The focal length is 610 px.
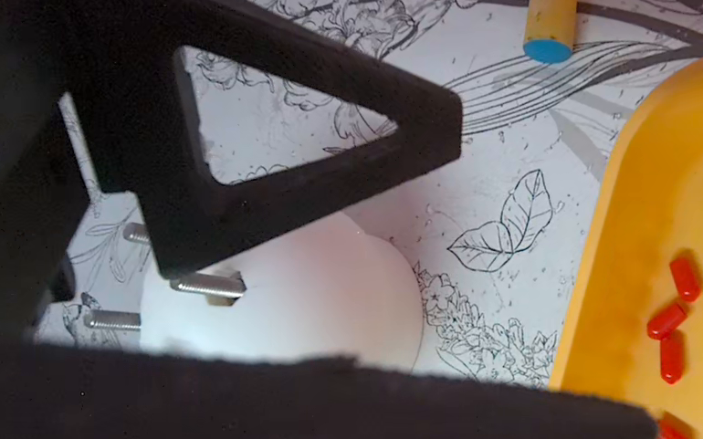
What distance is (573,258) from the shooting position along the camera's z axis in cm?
29.1

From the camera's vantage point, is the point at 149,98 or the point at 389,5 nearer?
the point at 149,98

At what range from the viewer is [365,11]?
1.372 feet

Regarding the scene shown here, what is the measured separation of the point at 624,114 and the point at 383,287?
0.146 meters

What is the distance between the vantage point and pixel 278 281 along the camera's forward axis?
11.18 inches

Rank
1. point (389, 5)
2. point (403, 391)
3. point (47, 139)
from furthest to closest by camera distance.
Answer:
point (389, 5), point (47, 139), point (403, 391)

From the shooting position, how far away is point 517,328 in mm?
305

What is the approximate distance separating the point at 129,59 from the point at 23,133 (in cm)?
3.2

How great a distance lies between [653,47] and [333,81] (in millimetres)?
216

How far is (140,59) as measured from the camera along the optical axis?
136mm

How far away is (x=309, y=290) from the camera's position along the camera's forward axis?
0.944ft

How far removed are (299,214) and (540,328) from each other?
0.184m

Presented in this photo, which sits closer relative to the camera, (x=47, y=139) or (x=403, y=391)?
(x=403, y=391)

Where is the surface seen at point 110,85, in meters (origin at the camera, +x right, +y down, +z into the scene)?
(-0.044, -0.024, 0.138)

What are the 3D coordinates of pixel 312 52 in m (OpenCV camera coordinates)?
(-0.006, -0.031, 0.134)

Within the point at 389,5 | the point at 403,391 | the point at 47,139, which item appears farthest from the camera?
the point at 389,5

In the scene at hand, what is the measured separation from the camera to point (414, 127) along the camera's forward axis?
14.3 centimetres

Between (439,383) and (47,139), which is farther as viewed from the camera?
(47,139)

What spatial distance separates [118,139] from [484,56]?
0.250m

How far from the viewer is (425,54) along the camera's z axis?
1.242 feet

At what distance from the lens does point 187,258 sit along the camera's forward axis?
0.157 m

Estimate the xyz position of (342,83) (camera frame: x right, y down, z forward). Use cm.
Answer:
(0.0, -2.6, 13.7)

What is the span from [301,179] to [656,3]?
0.230m
